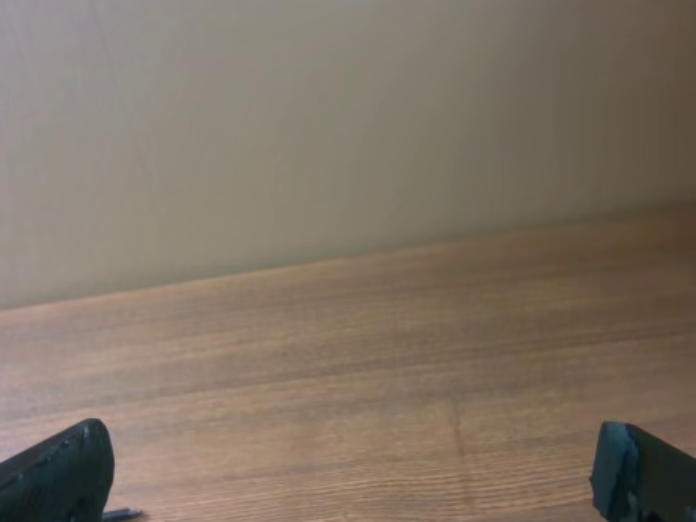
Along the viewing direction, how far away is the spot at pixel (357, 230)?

Looking through the camera, the spot at pixel (357, 230) is about 64.0 cm away.

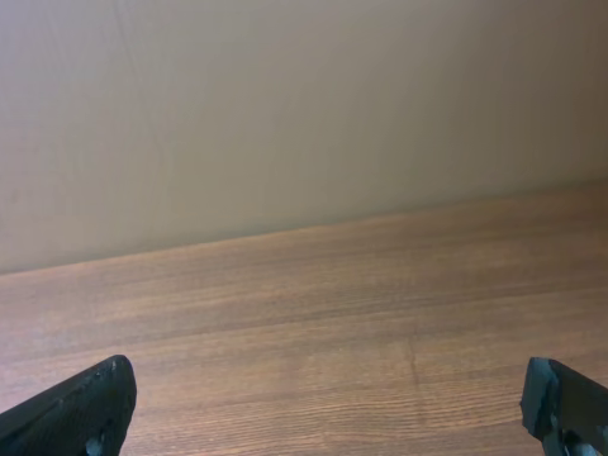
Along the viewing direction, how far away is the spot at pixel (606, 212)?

Looking through the camera, the spot at pixel (606, 212) is about 50.9 cm away.

